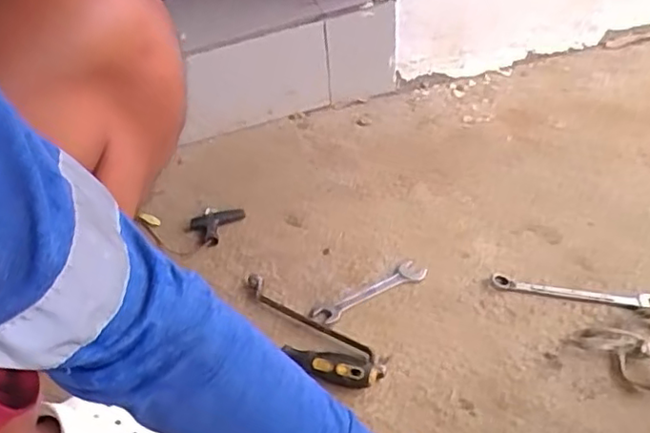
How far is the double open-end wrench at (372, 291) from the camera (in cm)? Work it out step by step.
Opposite edges: (314, 321), (423, 267)
Real span parallel to the image plane ≈ 14.7 cm
Span in the image = √((423 - 314)² + (321 - 267)²) = 122 px
Focal length ≈ 620 px
Depth = focal length · real span / span in the image = 620 · 14.7 / 122 = 74.7 cm
